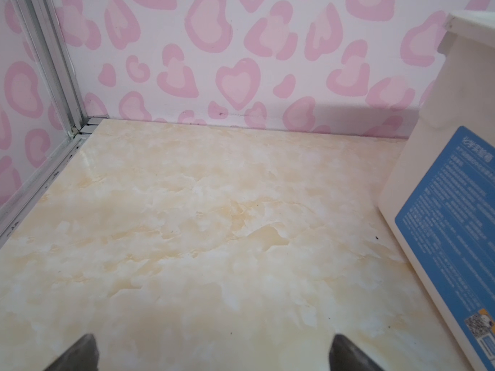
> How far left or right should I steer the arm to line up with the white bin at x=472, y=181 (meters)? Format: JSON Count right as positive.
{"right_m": 0.188}
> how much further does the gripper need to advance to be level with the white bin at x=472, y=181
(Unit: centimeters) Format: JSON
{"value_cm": 9.8}
